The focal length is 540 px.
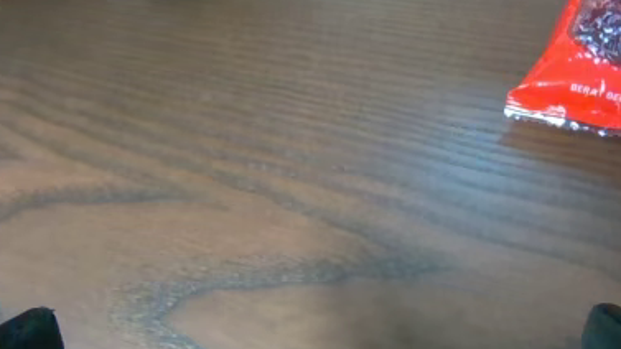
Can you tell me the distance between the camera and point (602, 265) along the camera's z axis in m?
0.18

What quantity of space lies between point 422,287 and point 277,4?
157 mm

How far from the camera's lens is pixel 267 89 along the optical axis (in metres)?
0.24

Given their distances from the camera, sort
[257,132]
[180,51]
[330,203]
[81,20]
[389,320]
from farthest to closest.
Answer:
[81,20], [180,51], [257,132], [330,203], [389,320]

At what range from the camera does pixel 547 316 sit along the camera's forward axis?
0.18 meters

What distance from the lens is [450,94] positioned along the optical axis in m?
0.23

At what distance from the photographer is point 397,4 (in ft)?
0.83

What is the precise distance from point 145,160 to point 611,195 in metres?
0.19

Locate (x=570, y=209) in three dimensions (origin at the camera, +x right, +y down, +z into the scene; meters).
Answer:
(0.095, 0.013, 0.194)

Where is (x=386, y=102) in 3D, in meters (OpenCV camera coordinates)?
(0.032, -0.031, 0.228)

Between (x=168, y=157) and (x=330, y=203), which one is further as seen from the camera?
(x=168, y=157)

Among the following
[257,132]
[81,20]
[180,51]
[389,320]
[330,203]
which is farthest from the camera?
[81,20]

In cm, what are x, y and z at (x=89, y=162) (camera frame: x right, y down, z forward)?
(-9.8, -0.6, 23.6)

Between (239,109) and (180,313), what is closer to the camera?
(180,313)

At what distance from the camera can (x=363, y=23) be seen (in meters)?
0.25

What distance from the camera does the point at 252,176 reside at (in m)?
0.22

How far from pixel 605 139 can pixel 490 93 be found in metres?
0.05

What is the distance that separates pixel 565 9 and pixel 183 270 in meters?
0.20

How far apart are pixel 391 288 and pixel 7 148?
0.19 metres

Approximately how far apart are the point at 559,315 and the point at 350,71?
0.13m

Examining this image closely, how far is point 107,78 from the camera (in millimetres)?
258

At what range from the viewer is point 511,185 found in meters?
0.20
